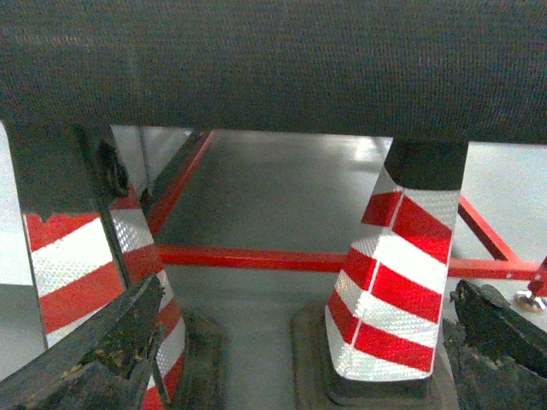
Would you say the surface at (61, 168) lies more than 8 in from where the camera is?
Yes.
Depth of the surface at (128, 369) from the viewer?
8.0 cm.
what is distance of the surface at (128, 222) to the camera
51.9 cm.
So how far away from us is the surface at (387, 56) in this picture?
13.4 cm.
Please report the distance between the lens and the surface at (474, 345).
9.0 cm.
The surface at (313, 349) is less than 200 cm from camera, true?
Yes.
